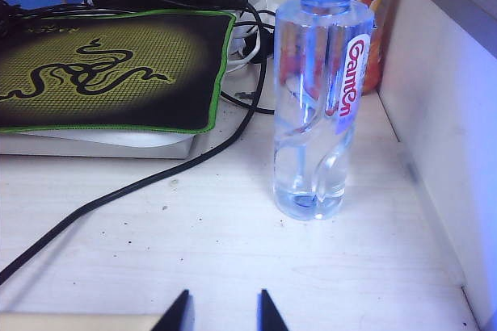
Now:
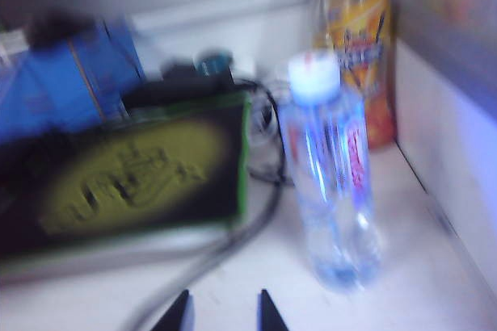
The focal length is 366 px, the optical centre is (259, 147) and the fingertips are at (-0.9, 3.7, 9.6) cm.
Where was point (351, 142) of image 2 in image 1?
[352, 58]
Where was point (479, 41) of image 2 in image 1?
out of view
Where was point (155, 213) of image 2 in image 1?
[110, 106]
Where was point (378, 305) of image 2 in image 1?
[333, 237]
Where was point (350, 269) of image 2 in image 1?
[312, 196]
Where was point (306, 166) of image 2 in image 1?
[294, 81]
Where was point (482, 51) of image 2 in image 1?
out of view
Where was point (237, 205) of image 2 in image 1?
[208, 116]
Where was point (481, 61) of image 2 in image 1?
out of view
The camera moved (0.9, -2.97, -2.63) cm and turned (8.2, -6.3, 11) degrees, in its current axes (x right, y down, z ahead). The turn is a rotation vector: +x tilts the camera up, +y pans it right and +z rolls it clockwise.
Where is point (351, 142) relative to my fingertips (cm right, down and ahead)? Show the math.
In image 1: (352, 58)
Lens distortion: small
Corrected for the turn = (352, 58) rotated by (-8.2, 6.3, -11) degrees = (379, 90)
Disparity in y = 90 - 142 = -52 px
Pixels from centre = 90 - 147 = -57 px
Depth = (focal length * move down - pixels from centre * move ahead) / disparity = (366 * (-2.97) - (-57) * (-2.63)) / (-52) = (-1087.02 - 149.91) / (-52) = -1236.93 / (-52) = 23.8 cm
Right of the camera = (x - centre x) * depth / focal length = (351 - 259) * 23.8 / 366 = 6.0 cm
Down from the camera = (y - centre y) * depth / focal length = (142 - 147) * 23.8 / 366 = -0.3 cm
Offset = (right, down, depth) - fingertips = (6.0, -0.3, 23.8) - (-0.9, 3.7, 9.6) = (6.9, -4.0, 14.2) cm
Would closing now pinch that exact spot? no
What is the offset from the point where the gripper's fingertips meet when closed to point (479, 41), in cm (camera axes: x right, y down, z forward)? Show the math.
In image 1: out of view, so can't triangulate
Depth by eye: about 23.5 cm
Right of the camera: about 14.0 cm
Down from the camera: about -6.7 cm
Offset = (right, down, depth) - fingertips = (14.0, -6.7, 23.5) - (-0.9, 3.7, 9.6) = (14.9, -10.4, 13.9) cm
Would closing now pinch that exact spot? no
